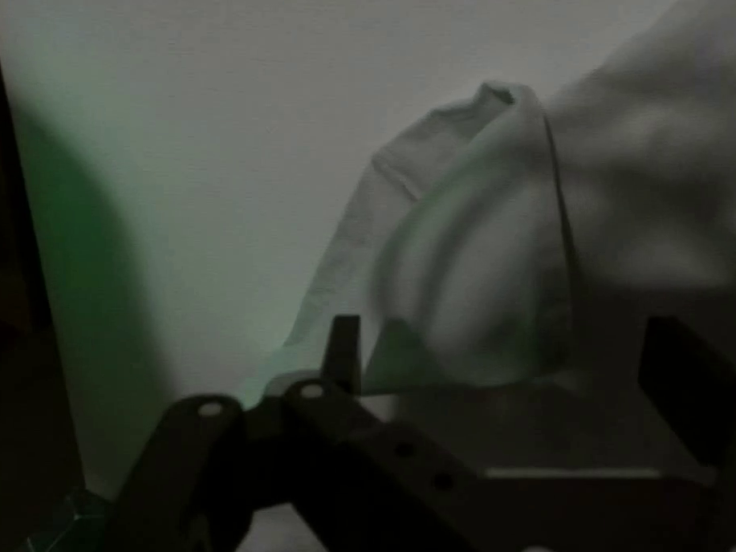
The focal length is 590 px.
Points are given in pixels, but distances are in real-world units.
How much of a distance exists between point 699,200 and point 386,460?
5.69 inches

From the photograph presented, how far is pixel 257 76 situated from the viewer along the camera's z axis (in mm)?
229

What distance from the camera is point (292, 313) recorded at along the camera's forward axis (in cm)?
29.9

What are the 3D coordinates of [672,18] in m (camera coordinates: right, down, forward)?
(0.084, -0.071, 0.161)

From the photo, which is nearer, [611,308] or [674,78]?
[674,78]

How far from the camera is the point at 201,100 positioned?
24.6 cm

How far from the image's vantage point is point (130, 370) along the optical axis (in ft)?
1.28

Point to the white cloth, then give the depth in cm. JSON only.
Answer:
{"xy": [620, 223], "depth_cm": 19.3}

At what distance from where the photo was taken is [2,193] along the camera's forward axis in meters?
0.33

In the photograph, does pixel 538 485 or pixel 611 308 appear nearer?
pixel 538 485

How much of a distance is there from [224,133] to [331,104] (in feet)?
0.18

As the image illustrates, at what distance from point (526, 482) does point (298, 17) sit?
0.18 metres

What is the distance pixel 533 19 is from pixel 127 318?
28.4cm

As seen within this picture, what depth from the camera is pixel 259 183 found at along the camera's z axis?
0.26 m

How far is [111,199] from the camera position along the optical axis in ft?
0.99

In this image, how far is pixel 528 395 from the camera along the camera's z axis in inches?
10.11

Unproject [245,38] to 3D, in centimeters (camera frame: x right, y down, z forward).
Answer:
(-4.5, -8.8, 22.2)

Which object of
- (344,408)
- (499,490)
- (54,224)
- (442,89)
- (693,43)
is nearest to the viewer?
(499,490)
